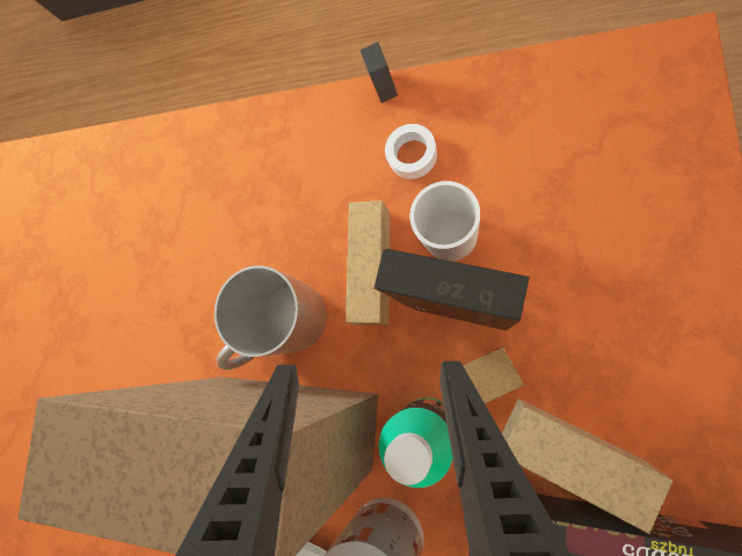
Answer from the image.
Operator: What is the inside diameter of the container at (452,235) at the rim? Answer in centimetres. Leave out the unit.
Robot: 4.9
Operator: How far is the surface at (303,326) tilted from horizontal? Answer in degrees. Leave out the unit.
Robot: 89
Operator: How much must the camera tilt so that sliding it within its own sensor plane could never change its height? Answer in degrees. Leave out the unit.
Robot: 16
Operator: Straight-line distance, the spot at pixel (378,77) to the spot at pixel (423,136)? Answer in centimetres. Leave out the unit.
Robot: 6.8
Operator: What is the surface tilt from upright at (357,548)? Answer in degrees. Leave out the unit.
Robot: 2
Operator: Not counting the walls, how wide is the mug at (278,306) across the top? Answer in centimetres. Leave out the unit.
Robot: 7.2
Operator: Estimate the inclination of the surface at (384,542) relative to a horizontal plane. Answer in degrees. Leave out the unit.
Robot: 90
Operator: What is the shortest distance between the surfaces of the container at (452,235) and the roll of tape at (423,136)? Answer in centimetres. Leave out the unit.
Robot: 4.1
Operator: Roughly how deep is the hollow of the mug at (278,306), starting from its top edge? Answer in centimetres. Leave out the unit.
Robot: 8.0
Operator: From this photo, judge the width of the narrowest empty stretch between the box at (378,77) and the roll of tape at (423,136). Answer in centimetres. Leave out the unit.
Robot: 4.2
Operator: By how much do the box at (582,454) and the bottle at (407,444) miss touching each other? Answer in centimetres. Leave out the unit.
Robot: 3.4
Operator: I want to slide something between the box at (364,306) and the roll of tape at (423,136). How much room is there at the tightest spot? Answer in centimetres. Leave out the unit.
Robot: 3.7
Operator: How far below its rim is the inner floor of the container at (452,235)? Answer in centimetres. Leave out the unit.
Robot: 6.7
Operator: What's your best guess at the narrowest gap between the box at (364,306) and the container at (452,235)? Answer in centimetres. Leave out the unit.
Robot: 3.2
